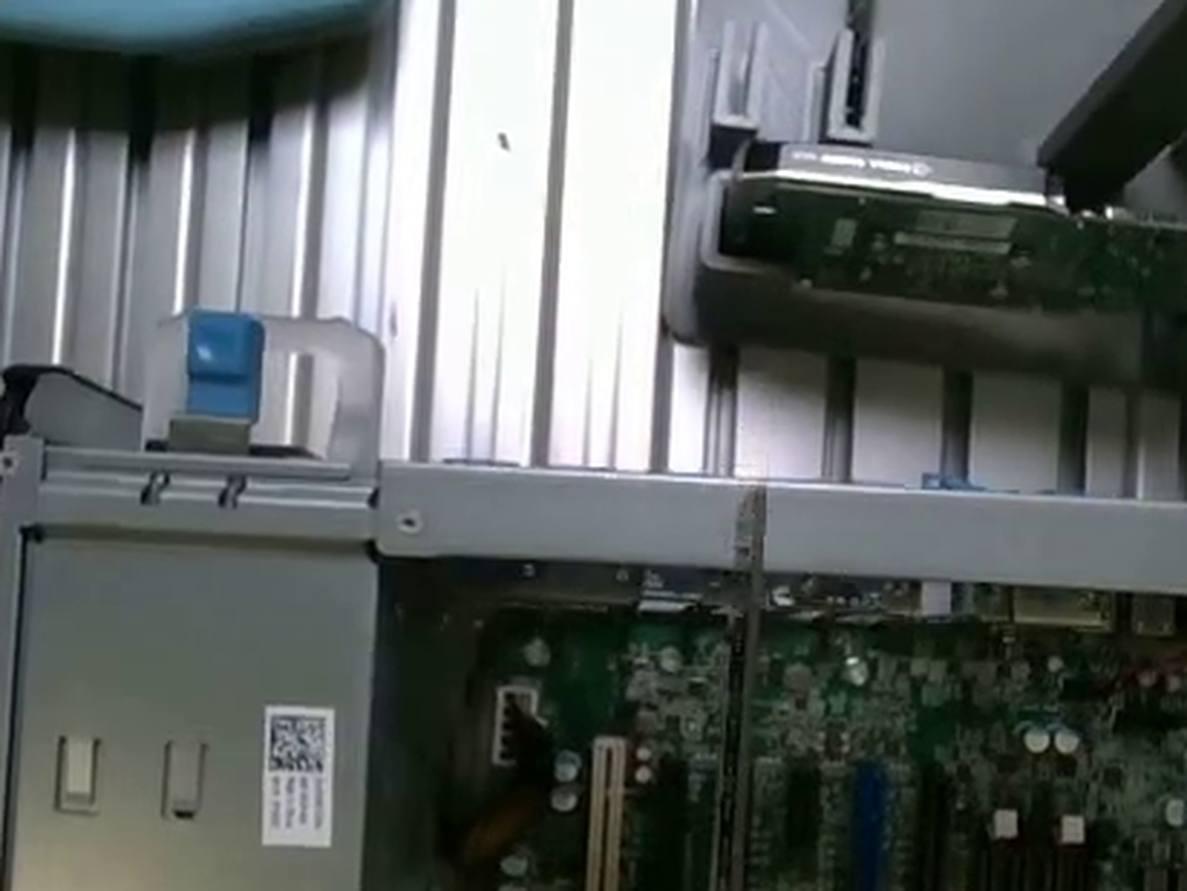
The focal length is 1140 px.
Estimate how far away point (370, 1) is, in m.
0.349
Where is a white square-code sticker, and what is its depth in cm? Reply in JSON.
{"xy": [298, 733], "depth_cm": 21.1}
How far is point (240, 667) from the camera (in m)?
0.211
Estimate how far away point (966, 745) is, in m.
0.359
